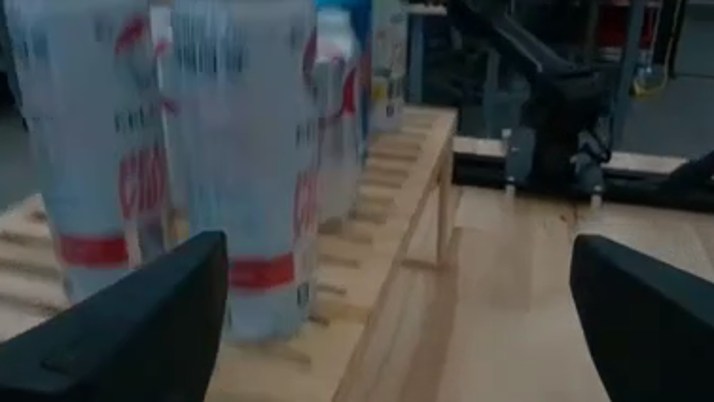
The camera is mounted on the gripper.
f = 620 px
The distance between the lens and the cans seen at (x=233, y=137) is 24.0 centimetres.
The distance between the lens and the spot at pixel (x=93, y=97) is 24.8 centimetres.
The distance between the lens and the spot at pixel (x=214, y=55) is 22.4 centimetres.
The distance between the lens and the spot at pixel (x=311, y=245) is 27.7 centimetres.
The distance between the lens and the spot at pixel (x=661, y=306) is 8.3 centimetres.
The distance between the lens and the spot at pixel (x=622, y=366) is 9.4 centimetres.
